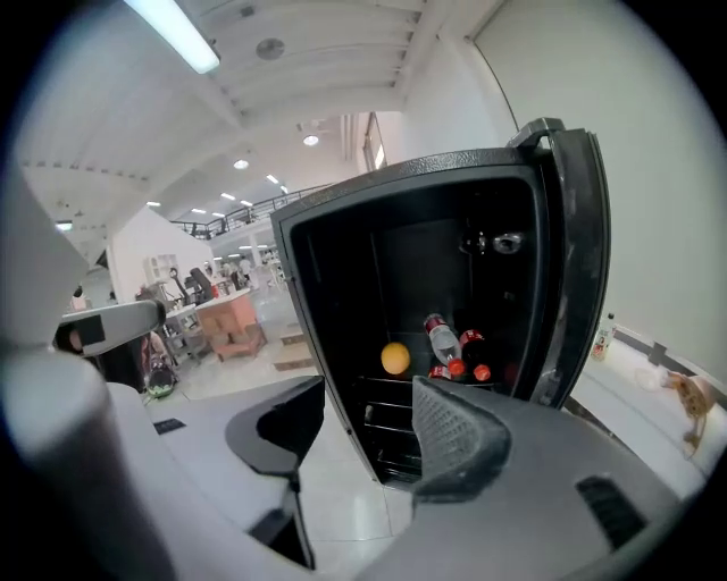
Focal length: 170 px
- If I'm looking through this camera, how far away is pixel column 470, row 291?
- It's roughly 46.4 cm from the lens.
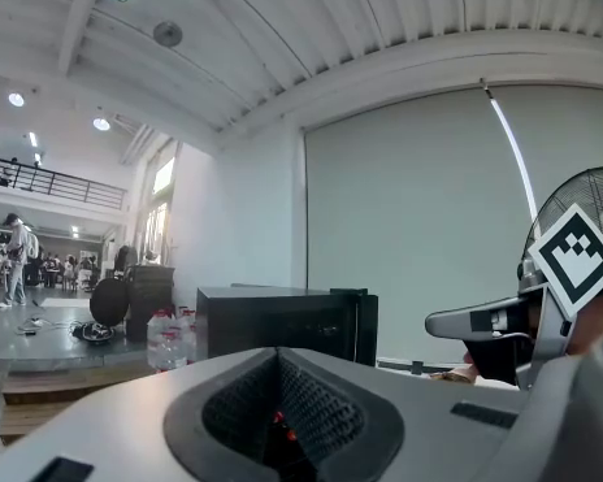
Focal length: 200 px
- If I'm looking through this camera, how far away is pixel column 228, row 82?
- It's roughly 172.1 cm from the lens.
